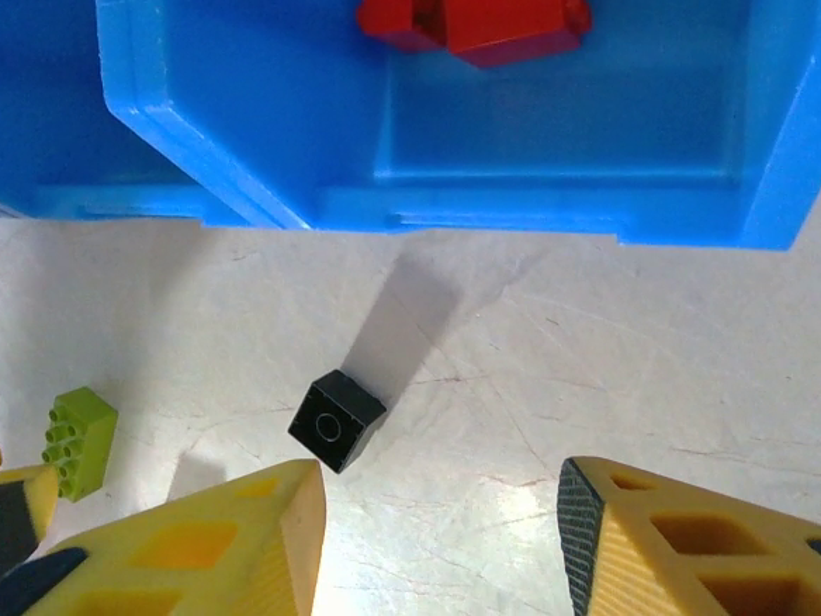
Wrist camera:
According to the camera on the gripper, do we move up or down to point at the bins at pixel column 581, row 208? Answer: Up.
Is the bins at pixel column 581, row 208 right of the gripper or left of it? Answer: Right.
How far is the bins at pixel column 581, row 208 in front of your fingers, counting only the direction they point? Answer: About 7.9 centimetres.
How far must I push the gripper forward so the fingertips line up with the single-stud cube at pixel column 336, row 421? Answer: About 12.2 centimetres.
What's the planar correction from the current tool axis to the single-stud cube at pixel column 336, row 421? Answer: Left by 4.5 centimetres, down by 9.0 centimetres.
